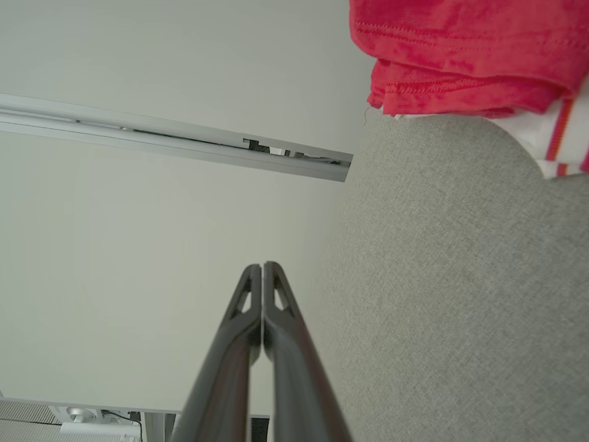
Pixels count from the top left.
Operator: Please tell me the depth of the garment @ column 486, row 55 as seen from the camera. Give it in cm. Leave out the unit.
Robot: 13.9
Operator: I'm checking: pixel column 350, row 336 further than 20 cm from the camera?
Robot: Yep.
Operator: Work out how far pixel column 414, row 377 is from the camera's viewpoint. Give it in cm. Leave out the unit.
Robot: 21.1
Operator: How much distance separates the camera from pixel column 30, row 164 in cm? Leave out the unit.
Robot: 52.0
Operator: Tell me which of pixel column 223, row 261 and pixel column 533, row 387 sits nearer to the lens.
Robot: pixel column 533, row 387
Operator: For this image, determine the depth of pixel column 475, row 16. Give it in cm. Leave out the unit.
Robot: 14.3
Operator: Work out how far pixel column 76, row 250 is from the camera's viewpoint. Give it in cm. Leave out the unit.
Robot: 61.7
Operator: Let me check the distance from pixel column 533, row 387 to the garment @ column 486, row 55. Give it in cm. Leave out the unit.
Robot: 14.8
